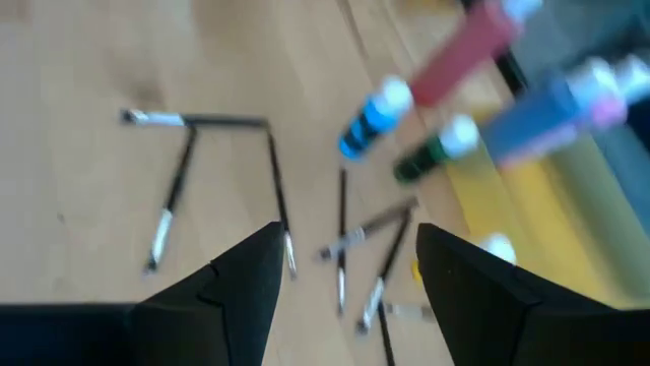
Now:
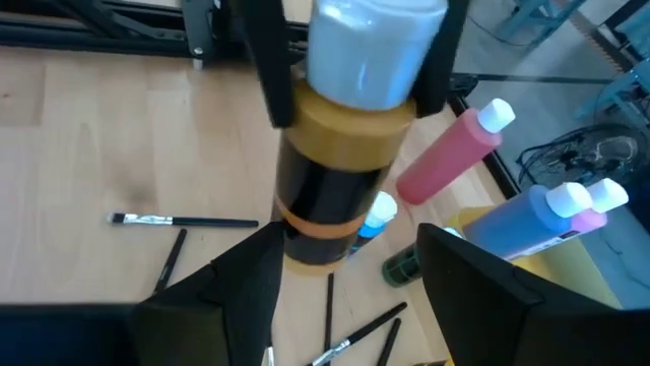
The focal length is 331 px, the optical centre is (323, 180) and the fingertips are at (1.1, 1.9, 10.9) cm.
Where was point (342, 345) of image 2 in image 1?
[357, 233]
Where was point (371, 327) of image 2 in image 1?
[382, 223]
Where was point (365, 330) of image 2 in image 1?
[376, 225]
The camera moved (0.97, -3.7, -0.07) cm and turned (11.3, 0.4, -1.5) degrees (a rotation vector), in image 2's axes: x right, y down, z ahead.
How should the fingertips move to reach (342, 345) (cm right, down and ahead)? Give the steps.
Same point in image 1: (357, 233)
Lens distortion: small
Corrected for the turn = (357, 233) rotated by (-11.3, -0.4, 1.5) degrees = (354, 304)
Disparity in y = 304 - 345 = -41 px
Pixels from centre = 304 - 180 = 124 px
Depth = (focal length · move down - pixels from centre · move ahead) / disparity = (331 · (-3.7) - 124 · (-0.07)) / (-41) = (-1224.7 - (-8.68)) / (-41) = -1216.02 / (-41) = 29.7 cm
Right of the camera = (x - centre x) · depth / focal length = (342 - 323) · 29.7 / 331 = 1.7 cm
Down from the camera = (y - centre y) · depth / focal length = (345 - 180) · 29.7 / 331 = 14.8 cm
From the fingertips = (right, down, depth) - fingertips = (1.7, 14.8, 29.7) - (1.1, 1.9, 10.9) = (0.6, 12.9, 18.8) cm
Would the fingertips close on that exact spot? no
